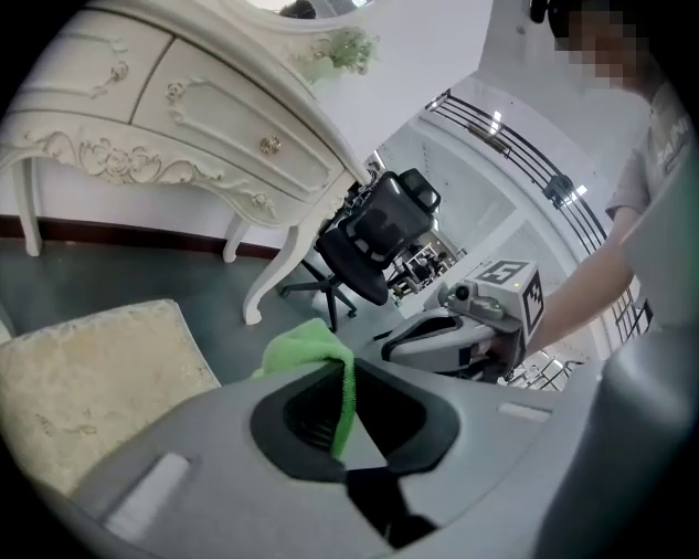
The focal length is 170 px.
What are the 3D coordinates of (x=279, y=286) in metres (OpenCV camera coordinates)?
(-0.440, 0.046, 1.004)

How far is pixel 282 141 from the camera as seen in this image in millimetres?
222

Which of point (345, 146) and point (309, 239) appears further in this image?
point (309, 239)

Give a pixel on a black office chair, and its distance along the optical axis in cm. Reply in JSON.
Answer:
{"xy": [370, 236], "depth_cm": 122.5}

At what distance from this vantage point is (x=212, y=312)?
23.40 inches

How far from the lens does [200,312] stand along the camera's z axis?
1.808 ft

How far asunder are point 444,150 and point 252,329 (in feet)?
12.773

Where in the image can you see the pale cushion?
(84, 373)

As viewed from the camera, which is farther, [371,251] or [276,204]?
[371,251]

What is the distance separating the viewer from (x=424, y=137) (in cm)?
254.0

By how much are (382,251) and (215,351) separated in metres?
1.177

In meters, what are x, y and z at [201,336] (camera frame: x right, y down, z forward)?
(-0.575, 0.224, 0.503)

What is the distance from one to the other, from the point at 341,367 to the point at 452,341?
0.100 meters

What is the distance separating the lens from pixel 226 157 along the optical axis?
0.195 m

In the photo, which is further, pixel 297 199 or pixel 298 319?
pixel 298 319

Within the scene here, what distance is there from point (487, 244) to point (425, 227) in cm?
162.6

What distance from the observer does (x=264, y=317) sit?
2.585ft

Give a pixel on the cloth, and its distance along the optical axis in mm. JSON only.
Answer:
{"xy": [305, 349], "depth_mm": 107}

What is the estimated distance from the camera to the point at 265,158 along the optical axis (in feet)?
0.756

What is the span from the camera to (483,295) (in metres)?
0.165
